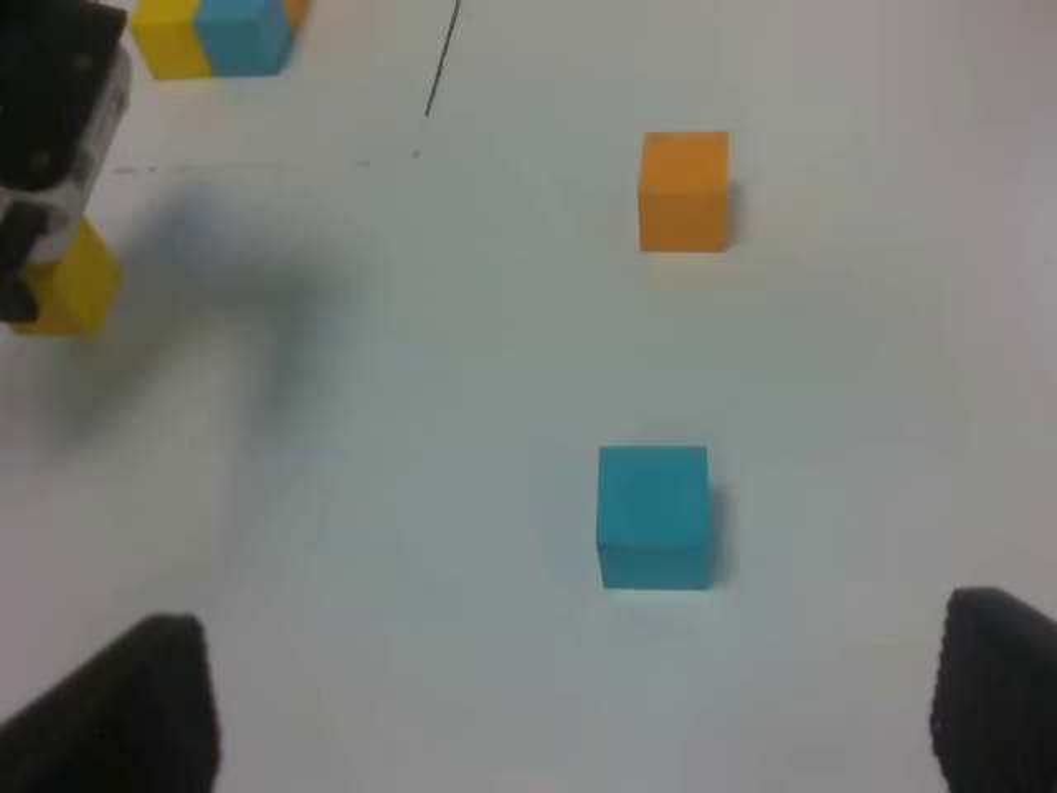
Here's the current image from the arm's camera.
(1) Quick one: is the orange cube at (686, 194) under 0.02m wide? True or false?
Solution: false
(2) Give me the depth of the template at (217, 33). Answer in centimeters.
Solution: 58.0cm
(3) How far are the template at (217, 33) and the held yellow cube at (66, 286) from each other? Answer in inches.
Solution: 9.6in
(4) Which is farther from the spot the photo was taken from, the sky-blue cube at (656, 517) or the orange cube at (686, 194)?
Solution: the orange cube
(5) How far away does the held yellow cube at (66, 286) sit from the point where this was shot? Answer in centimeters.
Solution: 40.1cm
